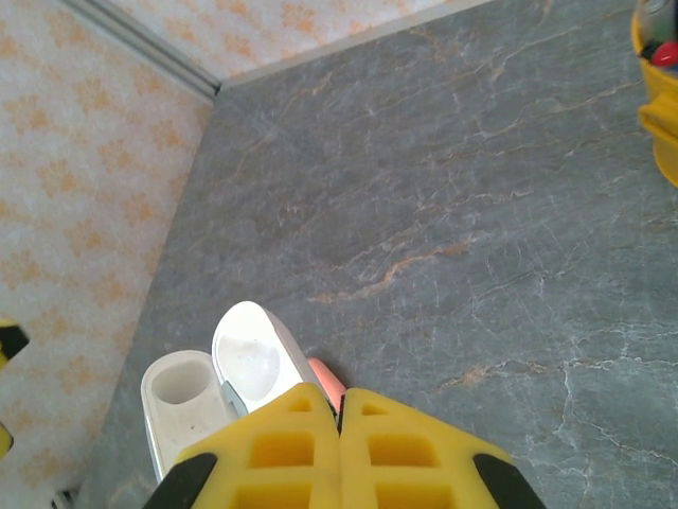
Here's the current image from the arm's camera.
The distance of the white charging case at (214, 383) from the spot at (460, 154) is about 31 centimeters.
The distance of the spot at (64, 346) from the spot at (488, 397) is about 65 centimeters.
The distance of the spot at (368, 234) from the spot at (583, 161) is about 19 centimeters.
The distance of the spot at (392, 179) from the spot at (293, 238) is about 13 centimeters.
